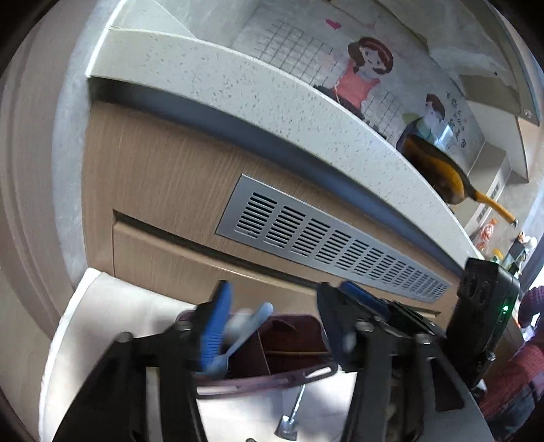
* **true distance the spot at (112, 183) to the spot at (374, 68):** 88 centimeters
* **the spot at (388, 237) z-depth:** 27 centimeters
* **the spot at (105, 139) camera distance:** 16 centimeters
